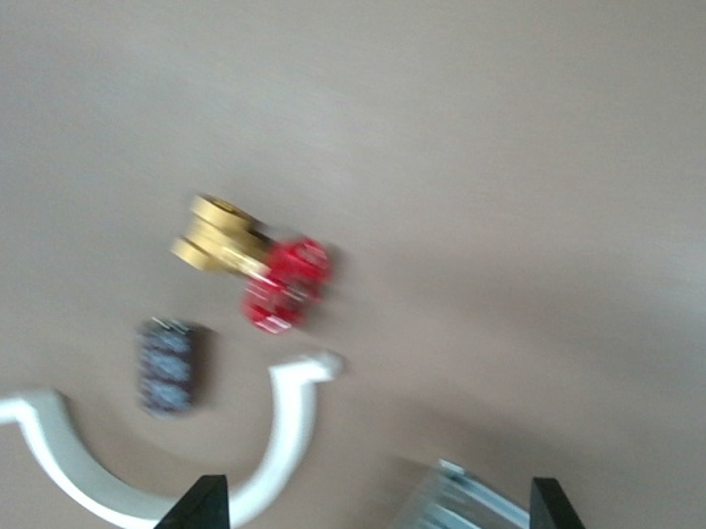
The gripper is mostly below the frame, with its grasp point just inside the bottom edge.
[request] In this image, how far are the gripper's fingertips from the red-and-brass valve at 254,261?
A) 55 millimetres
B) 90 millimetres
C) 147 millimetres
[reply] C
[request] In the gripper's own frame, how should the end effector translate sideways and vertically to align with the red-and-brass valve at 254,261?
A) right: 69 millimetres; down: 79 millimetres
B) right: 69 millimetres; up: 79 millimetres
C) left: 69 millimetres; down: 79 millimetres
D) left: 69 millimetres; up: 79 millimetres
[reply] D
